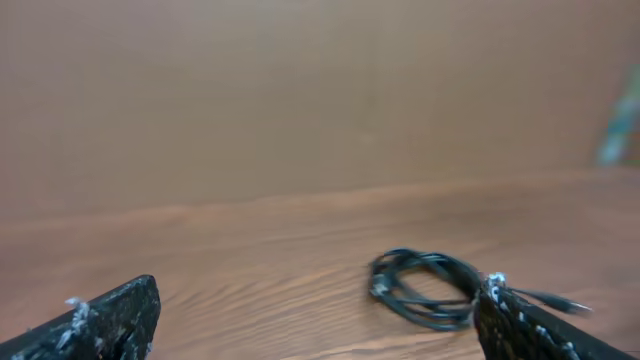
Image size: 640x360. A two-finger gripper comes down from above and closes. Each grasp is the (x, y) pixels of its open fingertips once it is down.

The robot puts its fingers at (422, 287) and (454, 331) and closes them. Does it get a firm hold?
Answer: Yes

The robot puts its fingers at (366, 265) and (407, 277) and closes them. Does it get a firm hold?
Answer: Yes

